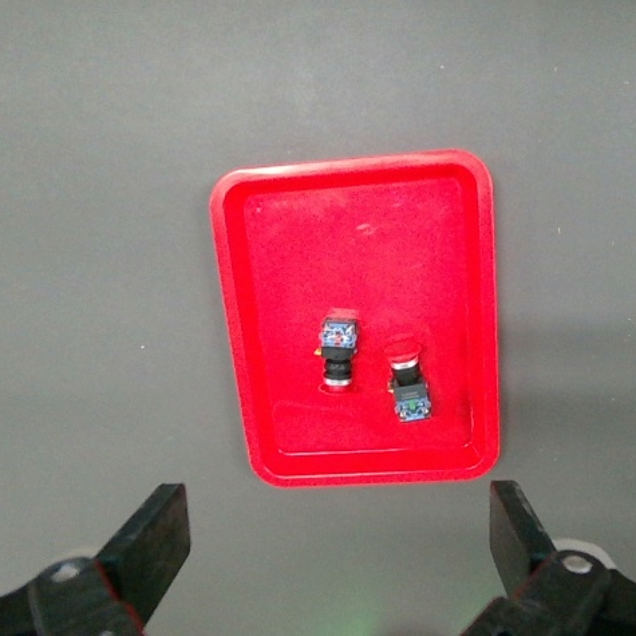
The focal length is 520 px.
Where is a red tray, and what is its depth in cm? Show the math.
Pixel: (277, 261)
Edges: (348, 160), (378, 484)
Apparent size = √((378 - 348)² + (484 - 160)²) = 325 px
Real size ≈ 33.3 cm
Depth = focal length · real size / apparent size = 520 · 33.3 / 325 = 53.3 cm
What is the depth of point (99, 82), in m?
0.494
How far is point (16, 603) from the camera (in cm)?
10.3
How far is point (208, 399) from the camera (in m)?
0.571
